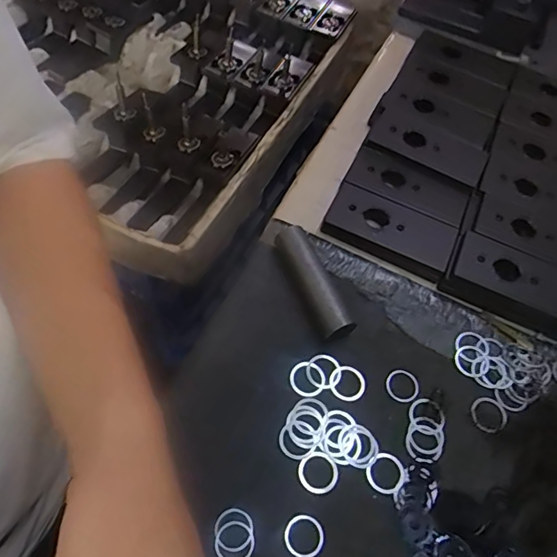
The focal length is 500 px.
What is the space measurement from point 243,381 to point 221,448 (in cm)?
4.7

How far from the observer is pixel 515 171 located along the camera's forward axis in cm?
45.1

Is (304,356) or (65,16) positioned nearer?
(304,356)

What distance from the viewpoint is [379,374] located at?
36.7 centimetres

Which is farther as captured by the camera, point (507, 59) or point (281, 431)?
point (507, 59)

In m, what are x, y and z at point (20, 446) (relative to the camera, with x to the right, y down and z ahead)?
(-0.170, 0.110, 0.330)

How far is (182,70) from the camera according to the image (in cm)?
75.4

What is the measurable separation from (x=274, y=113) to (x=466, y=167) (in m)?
0.359

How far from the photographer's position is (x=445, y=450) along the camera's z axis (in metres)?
0.344

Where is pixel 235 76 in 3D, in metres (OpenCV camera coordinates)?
(-0.063, -0.293, 0.726)

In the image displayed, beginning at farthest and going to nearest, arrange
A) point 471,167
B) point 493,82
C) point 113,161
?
1. point 113,161
2. point 493,82
3. point 471,167

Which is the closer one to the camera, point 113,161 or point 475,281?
point 475,281

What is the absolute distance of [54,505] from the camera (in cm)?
42.6

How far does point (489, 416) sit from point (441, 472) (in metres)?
0.057

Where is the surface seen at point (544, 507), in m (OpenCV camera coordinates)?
(0.172, 0.149, 0.325)

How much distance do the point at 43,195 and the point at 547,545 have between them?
40.0 centimetres

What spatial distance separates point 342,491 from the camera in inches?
12.74

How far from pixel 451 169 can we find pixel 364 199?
8.8 cm

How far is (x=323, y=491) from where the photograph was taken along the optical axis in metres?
0.322

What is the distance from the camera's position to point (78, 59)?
790 mm

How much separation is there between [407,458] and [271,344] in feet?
0.400

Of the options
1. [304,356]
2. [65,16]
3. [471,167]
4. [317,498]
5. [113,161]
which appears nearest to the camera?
[317,498]

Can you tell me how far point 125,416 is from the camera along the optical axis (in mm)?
247
